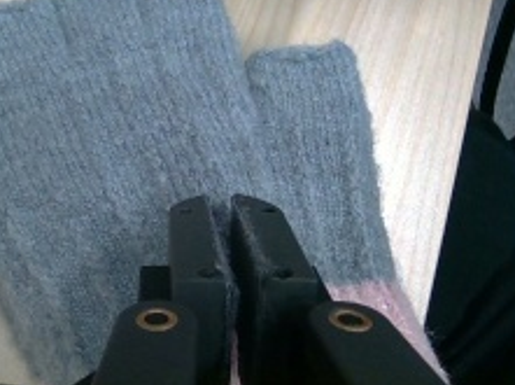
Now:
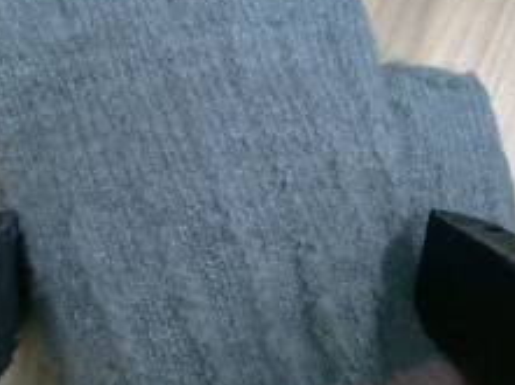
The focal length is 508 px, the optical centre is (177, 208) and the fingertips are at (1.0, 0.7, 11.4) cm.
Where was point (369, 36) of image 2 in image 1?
[231, 39]
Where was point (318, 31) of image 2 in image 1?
[186, 44]
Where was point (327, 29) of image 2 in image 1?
[194, 41]
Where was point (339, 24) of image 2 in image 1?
[204, 35]
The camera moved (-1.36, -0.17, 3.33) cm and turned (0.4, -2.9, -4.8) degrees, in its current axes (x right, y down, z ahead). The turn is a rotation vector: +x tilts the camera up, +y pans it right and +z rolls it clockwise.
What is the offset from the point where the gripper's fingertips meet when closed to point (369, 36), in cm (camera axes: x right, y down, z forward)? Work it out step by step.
In image 1: (231, 39)
Lens distortion: small
Without the rotation = (231, 39) rotated by (-0.4, 2.9, 4.8) degrees = (271, 48)
Parallax in x = 271 - 369 = -98 px
Pixels from centre = 271 - 177 = 94 px
Depth = (focal length * move right - pixels from centre * move ahead) / parallax = (508 * (-1.36) - 94 * 3.33) / (-98) = (-690.88 - 313.02) / (-98) = -1003.9 / (-98) = 10.2 cm
Right of the camera = (x - centre x) * depth / focal length = (369 - 177) * 10.2 / 508 = 3.9 cm
Down from the camera = (y - centre y) * depth / focal length = (36 - 208) * 10.2 / 508 = -3.5 cm
Offset = (right, down, depth) - fingertips = (3.9, -3.5, 10.2) - (1.0, 0.7, 11.4) = (2.9, -4.2, -1.2) cm
Between the fingers? no
